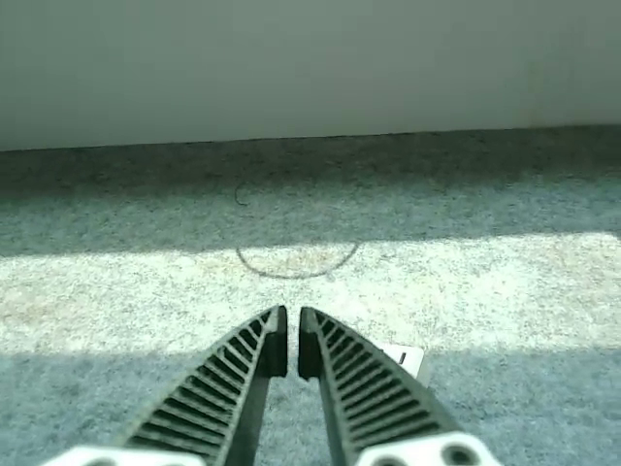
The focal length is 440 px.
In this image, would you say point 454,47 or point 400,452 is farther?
point 454,47

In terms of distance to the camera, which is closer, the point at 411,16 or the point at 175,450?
the point at 175,450

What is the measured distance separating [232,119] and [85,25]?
0.147m

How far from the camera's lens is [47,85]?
0.423 metres

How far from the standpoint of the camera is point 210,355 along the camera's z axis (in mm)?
95

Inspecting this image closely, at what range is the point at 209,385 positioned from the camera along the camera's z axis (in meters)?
0.087

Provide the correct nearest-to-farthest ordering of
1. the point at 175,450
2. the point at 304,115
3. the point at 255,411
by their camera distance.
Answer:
the point at 175,450 < the point at 255,411 < the point at 304,115

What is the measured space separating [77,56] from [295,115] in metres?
0.205

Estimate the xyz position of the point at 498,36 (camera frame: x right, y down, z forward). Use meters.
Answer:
(0.159, -0.176, 0.393)

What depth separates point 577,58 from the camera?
16.00 inches

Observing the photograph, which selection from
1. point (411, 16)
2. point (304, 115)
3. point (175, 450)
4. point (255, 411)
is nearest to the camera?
point (175, 450)

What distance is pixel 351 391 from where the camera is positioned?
0.092 metres

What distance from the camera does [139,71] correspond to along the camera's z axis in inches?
16.20

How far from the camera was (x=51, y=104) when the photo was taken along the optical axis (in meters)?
0.438

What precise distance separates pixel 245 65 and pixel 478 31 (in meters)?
0.213

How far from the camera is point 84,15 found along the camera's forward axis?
0.374 m

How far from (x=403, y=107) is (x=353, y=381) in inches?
15.09

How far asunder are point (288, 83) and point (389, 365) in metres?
0.368

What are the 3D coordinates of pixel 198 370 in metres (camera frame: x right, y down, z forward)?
(-0.025, 0.028, 0.091)

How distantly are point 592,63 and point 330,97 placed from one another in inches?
9.72

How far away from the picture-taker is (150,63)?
1.334ft

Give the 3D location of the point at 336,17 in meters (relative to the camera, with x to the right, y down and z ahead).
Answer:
(0.014, -0.186, 0.379)

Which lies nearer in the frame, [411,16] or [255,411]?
[255,411]
